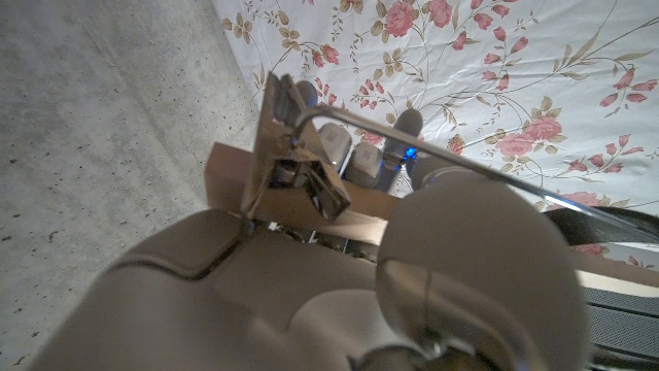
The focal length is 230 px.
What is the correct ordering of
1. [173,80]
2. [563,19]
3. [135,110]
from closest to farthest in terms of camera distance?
[563,19], [135,110], [173,80]

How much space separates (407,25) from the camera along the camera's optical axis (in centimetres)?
38.8

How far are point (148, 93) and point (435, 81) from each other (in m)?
0.554

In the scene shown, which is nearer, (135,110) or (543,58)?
(543,58)

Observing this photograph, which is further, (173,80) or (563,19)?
(173,80)

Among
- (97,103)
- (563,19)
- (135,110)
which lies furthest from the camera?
(135,110)

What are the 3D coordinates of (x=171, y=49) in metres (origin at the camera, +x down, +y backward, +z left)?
(-0.273, -0.476, 0.323)

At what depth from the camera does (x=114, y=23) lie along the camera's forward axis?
0.383 meters

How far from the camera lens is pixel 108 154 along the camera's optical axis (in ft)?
1.309

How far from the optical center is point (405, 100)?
0.471 meters

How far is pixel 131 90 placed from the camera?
41.9 centimetres

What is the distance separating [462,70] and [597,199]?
0.386 metres

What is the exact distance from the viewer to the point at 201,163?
0.581 m

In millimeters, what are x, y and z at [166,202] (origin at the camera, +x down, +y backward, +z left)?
(23, -505, 354)

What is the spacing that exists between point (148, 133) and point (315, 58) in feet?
1.197

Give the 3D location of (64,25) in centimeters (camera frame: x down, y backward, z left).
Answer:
(-22.3, -33.2, 38.0)

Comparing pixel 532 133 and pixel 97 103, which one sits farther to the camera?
pixel 532 133

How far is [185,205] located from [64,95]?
27.0 cm

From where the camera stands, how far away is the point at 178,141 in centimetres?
51.8

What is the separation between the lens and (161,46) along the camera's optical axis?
0.455 metres

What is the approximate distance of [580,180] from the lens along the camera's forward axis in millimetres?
459

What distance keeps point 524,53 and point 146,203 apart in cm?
73.0

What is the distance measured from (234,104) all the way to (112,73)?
29.4cm
